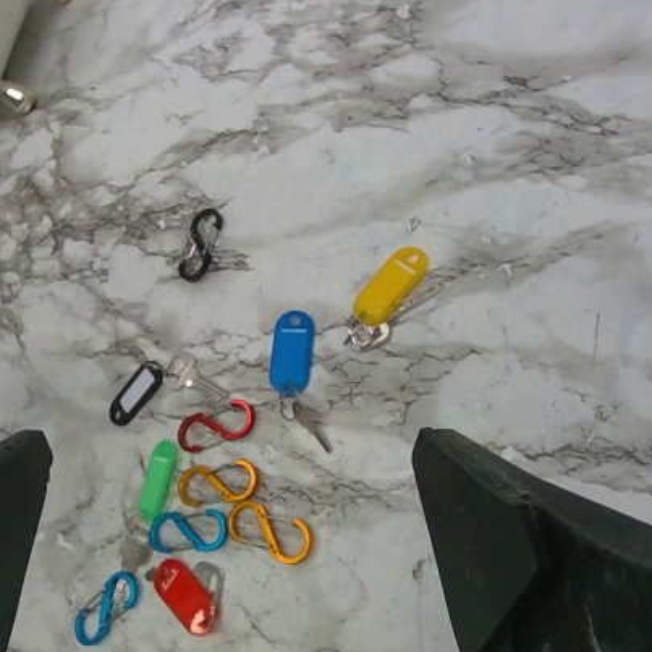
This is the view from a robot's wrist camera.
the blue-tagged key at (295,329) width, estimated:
2.3 cm
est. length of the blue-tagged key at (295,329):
4.9 cm
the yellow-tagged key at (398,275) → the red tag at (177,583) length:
20.3 cm
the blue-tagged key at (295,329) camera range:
35.5 cm
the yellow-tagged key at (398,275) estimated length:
4.9 cm
